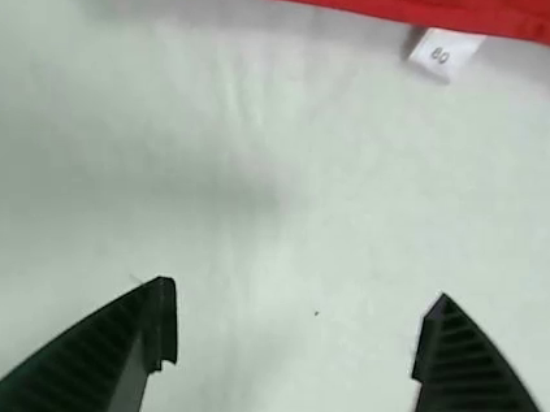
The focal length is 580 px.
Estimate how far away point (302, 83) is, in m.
0.15
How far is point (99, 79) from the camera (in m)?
0.15
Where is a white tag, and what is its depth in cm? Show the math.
Location: (440, 55)
Endpoints: (418, 33), (467, 60)
Size in the image = √((467 - 418)² + (60 - 33)²) = 56 px
Actual size ≈ 1.4 cm
Distance = focal length · actual size / size in the image = 580 · 1.4 / 56 = 14.5 cm
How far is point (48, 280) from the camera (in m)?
0.16
